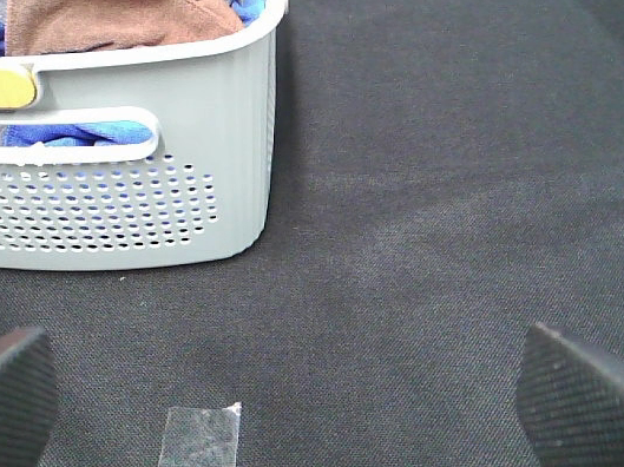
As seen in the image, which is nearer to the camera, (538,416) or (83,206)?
(538,416)

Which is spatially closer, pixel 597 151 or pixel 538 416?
pixel 538 416

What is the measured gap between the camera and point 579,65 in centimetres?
58.7

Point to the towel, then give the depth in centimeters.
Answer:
(112, 6), 45.8 centimeters

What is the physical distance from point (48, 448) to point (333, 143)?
12.34 inches

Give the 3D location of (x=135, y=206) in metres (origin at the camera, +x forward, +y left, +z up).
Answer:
(0.352, 0.108, 0.016)

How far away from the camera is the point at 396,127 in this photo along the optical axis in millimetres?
520

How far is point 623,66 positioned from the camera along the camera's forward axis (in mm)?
588

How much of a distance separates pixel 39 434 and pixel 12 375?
0.70 inches

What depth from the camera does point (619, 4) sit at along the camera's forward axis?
2.172 feet

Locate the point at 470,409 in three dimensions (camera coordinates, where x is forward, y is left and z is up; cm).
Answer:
(36.1, -9.5, -10.6)

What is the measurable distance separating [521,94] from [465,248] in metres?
0.200

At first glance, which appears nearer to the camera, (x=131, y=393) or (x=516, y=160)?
(x=131, y=393)

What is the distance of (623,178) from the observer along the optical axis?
49.0cm

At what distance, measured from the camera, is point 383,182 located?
478 mm

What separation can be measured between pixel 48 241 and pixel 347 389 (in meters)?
0.212

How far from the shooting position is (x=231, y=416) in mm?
352

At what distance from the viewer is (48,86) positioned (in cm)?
26.9

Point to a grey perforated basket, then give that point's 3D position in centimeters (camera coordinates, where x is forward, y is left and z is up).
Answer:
(103, 211), at (35.1, 12.7, 1.3)
